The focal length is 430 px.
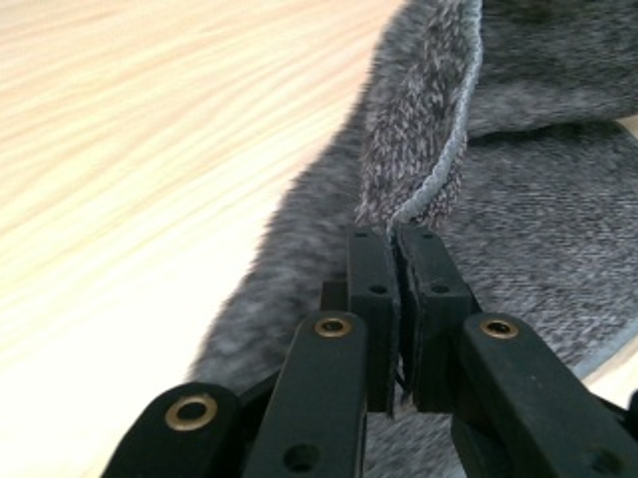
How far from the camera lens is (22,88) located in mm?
260

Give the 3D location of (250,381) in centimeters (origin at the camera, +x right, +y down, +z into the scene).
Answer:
(-2.4, 5.1, 15.7)

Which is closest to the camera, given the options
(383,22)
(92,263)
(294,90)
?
(92,263)

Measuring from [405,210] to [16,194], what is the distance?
186 millimetres

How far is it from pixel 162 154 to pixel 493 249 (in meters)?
0.17

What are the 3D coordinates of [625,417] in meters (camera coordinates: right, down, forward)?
(0.043, 0.025, 0.057)

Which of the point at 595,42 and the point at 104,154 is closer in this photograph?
the point at 595,42

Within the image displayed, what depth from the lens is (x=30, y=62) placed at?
0.897 feet

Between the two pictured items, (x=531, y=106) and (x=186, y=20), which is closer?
(x=531, y=106)

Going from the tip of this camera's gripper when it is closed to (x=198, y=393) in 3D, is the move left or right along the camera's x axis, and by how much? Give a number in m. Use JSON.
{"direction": "left", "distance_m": 0.036}

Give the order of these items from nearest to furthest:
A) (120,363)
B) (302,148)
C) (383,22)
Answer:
(120,363) < (302,148) < (383,22)

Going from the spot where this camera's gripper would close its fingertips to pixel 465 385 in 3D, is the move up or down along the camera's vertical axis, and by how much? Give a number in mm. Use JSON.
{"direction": "down", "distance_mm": 18}

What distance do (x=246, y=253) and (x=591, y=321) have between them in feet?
0.48

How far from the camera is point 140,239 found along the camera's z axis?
199mm

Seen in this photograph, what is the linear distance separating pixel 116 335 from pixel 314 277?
80 millimetres

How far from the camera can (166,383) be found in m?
0.16

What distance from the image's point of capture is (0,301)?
18.6cm

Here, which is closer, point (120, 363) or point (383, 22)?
point (120, 363)

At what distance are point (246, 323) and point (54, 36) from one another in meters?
0.24

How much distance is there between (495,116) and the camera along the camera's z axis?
204 mm

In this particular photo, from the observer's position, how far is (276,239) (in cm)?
19.5

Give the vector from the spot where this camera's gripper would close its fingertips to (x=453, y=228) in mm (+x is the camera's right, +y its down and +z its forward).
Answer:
(41, -12, 76)

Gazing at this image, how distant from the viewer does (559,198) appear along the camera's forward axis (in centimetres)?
19.5

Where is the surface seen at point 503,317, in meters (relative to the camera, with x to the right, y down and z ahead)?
(0.032, 0.014, 0.074)

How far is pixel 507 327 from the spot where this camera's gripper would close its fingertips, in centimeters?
4.4

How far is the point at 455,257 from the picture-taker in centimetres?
18.2

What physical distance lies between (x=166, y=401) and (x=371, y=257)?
0.05 meters
